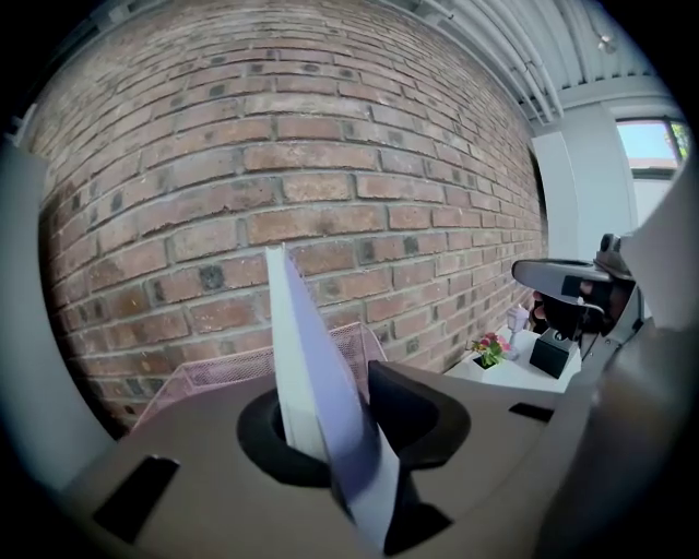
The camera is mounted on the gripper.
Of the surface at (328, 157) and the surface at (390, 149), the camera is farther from the surface at (390, 149).
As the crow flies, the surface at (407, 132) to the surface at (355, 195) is 22 centimeters.
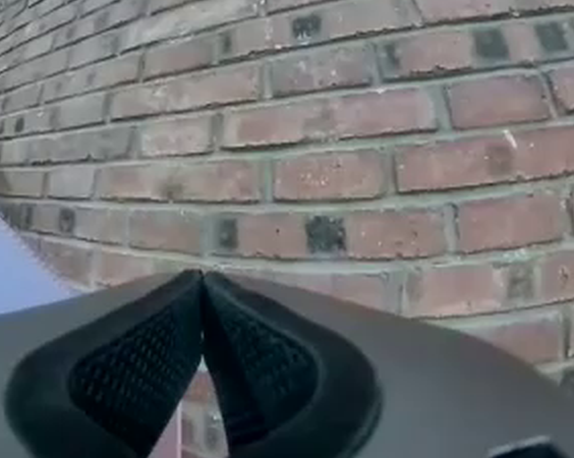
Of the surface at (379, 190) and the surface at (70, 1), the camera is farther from the surface at (70, 1).
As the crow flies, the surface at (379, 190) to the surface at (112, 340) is 28 centimeters.
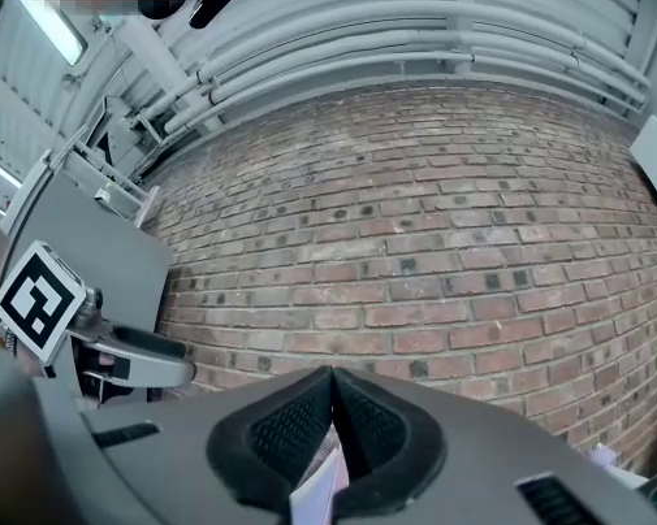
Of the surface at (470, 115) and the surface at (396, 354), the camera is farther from the surface at (470, 115).
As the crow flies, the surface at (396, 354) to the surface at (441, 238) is 30 centimeters.
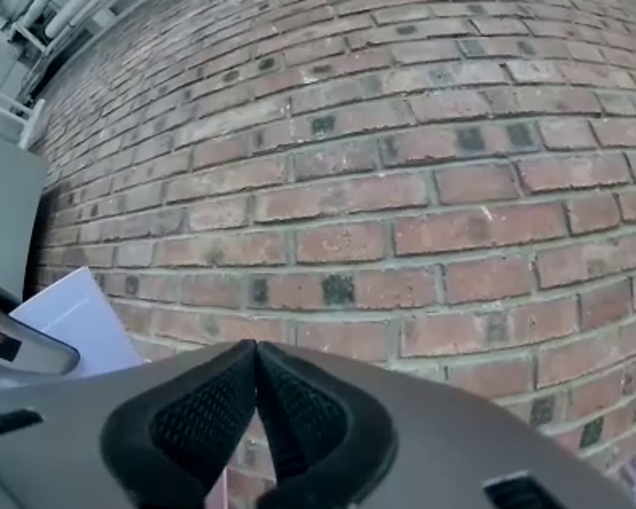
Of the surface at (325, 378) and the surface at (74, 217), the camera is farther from the surface at (74, 217).
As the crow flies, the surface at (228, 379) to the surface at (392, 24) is 55 centimeters.
